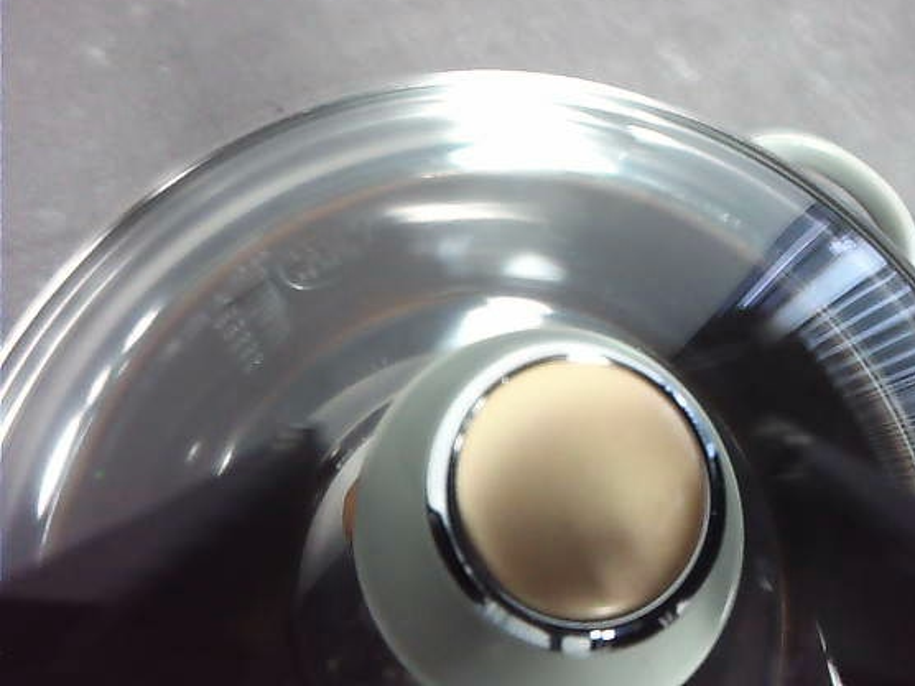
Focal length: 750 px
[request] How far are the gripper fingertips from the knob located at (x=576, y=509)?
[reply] 2.2 cm
